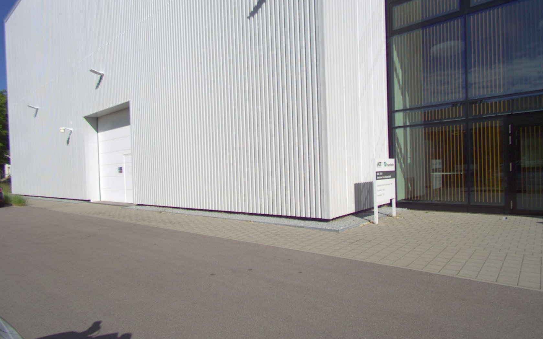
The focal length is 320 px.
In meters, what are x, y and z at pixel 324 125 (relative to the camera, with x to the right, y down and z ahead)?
(1.22, -0.99, 7.50)

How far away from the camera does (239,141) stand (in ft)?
30.6

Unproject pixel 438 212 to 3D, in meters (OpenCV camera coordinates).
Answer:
(4.61, 1.17, 9.06)

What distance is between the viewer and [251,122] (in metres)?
8.94

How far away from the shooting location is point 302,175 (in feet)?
25.9

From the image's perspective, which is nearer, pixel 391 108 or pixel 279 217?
pixel 279 217

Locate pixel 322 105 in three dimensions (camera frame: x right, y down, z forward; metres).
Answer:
(1.17, -1.44, 7.50)

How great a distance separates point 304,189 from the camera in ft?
25.9

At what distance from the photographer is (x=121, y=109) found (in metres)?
15.2

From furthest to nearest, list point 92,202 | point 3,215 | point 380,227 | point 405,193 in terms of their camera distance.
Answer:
1. point 92,202
2. point 3,215
3. point 405,193
4. point 380,227

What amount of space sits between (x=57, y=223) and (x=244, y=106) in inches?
274

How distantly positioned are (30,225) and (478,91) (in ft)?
44.9

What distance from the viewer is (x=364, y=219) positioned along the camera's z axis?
813 cm

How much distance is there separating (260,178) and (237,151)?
1.16m

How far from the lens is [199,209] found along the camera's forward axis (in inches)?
415

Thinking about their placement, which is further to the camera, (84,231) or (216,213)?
(216,213)

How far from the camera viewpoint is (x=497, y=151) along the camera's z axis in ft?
28.0

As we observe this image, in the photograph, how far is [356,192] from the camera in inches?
331

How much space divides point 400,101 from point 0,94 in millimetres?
53066

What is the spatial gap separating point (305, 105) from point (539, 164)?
591 centimetres

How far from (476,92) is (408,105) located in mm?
3024

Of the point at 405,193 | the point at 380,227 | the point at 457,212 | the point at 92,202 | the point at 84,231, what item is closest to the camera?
the point at 380,227

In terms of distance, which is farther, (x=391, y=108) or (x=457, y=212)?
(x=391, y=108)
